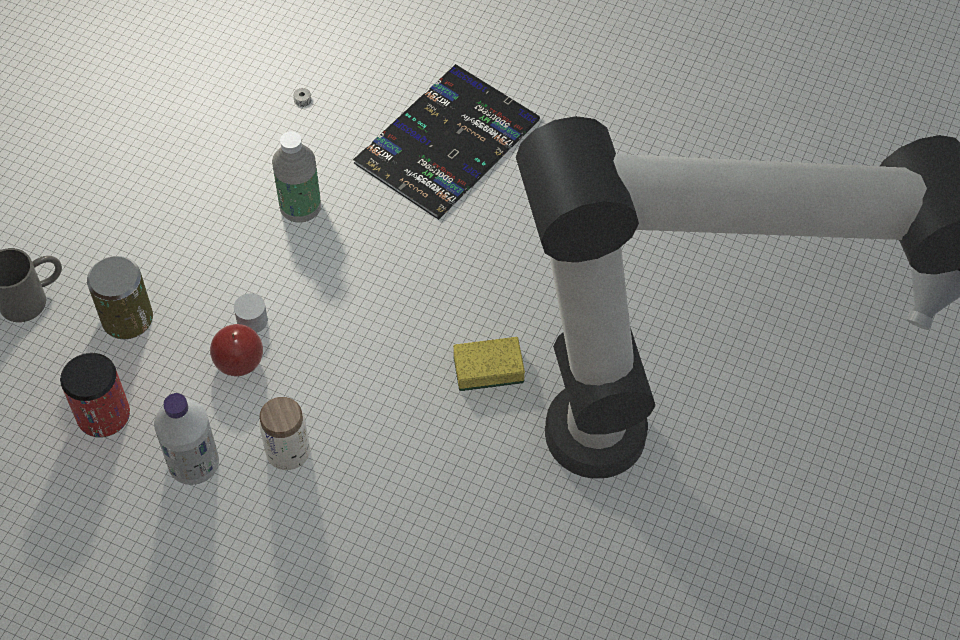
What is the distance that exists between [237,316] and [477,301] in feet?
1.130

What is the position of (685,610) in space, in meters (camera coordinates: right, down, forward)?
(0.265, 0.375, 2.053)

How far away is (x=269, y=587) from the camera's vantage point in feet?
6.777

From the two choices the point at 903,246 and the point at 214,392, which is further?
the point at 214,392

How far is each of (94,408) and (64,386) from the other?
49 millimetres

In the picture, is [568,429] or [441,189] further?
[441,189]

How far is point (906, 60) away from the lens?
2559 mm

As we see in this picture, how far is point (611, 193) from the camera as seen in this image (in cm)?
163.6

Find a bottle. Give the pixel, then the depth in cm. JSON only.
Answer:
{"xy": [296, 179], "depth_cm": 228.9}

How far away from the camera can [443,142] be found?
2.449 metres

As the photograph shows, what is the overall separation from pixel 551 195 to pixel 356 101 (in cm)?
92.5

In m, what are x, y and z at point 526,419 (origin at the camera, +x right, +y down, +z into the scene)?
(0.064, 0.138, 2.202)

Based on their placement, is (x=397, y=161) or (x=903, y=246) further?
(x=397, y=161)

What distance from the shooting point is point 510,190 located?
2.413 metres

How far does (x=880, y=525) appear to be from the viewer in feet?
6.954

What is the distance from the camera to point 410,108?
2.485 m

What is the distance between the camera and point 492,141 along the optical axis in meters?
2.451

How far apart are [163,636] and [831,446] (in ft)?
3.044
